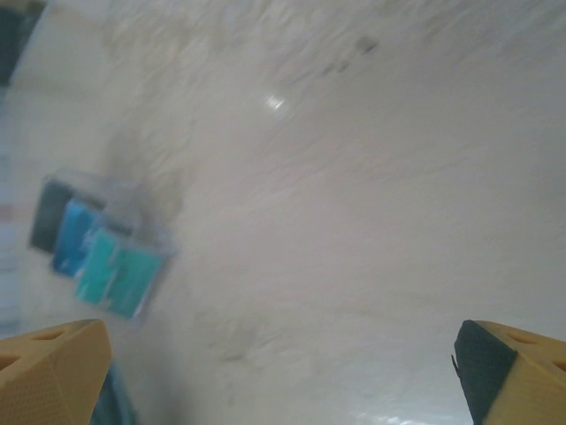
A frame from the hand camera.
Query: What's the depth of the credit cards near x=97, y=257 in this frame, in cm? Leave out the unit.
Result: 29.9
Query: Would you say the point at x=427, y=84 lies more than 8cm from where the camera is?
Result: yes
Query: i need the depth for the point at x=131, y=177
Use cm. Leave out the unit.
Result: 35.2
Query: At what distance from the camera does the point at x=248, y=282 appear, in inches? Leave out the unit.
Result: 9.6
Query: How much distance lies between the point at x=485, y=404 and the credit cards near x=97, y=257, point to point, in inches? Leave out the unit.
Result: 11.8
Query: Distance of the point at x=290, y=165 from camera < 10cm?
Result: no
